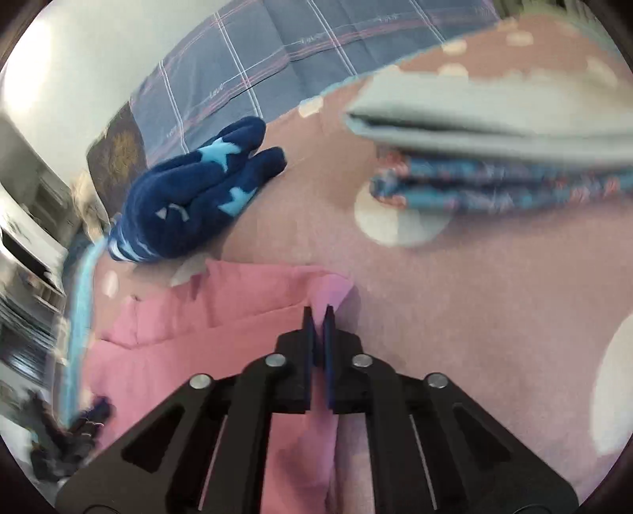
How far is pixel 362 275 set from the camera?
0.130 m

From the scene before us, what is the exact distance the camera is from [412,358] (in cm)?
9.5

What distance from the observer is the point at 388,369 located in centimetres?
7.3

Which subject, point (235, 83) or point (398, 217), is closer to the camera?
point (398, 217)

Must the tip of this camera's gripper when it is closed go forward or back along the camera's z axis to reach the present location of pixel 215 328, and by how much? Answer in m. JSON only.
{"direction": "forward", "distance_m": 0.028}

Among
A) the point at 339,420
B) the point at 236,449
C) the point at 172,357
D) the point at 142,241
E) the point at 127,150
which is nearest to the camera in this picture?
the point at 236,449

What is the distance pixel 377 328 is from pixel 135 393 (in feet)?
0.822

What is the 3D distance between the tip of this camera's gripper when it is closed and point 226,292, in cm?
8.3

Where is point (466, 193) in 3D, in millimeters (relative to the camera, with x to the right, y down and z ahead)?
(72, -27, 98)

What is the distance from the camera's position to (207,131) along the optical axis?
27.31 inches

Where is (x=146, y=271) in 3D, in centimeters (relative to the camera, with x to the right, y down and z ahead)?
(-25.4, 3.1, 29.8)

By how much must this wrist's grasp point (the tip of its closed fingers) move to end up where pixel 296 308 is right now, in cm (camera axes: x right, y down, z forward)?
(-1.3, -0.5, 0.2)

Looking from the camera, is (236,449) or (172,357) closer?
(236,449)

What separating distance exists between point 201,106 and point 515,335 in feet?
3.068

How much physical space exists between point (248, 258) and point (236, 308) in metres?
0.044

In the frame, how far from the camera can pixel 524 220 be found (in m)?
0.089

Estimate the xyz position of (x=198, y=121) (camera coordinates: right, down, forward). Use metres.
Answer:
(-0.415, -0.451, 0.689)

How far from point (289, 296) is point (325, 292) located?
0.096ft

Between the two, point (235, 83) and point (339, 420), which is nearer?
point (339, 420)

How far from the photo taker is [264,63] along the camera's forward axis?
1.877 feet

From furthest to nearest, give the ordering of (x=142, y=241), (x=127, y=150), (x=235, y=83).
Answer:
1. (x=127, y=150)
2. (x=235, y=83)
3. (x=142, y=241)

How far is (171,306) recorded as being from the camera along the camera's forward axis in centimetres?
20.8

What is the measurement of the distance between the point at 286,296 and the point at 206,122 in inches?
31.34

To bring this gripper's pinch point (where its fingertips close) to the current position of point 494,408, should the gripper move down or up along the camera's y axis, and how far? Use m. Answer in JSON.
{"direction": "down", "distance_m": 0.028}

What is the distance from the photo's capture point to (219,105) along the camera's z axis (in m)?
0.654

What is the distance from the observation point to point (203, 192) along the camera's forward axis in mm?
219

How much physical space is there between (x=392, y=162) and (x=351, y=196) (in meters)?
0.058
